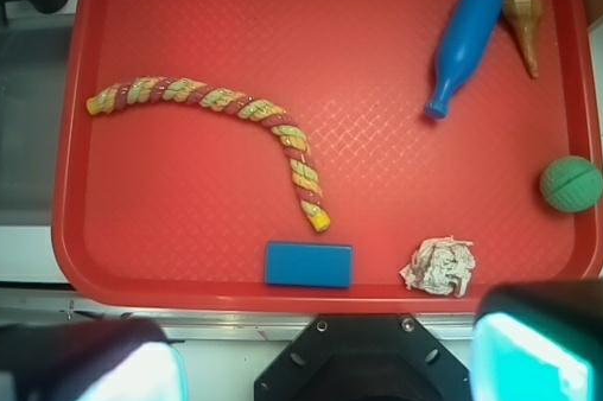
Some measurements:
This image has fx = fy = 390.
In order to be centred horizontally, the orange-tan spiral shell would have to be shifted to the left.
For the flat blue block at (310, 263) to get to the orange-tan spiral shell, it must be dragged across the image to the right.
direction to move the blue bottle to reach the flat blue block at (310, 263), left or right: left
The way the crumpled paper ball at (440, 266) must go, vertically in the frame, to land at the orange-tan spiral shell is up.
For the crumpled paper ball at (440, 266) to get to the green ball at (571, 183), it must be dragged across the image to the right.
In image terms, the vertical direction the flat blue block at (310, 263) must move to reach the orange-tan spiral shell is up.
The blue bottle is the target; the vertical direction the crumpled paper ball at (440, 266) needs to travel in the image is up.
